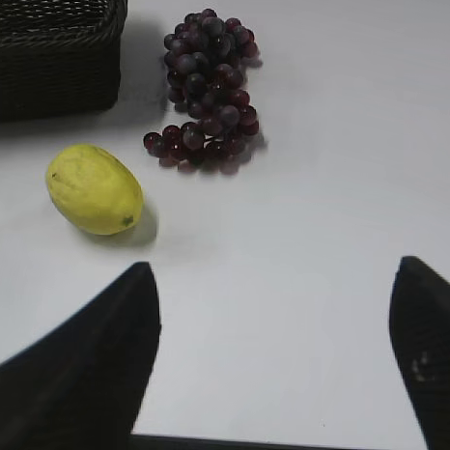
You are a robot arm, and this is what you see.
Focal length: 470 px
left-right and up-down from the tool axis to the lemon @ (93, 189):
13.7 centimeters left, 6.9 centimeters down.
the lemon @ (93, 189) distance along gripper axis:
23.8 centimeters.
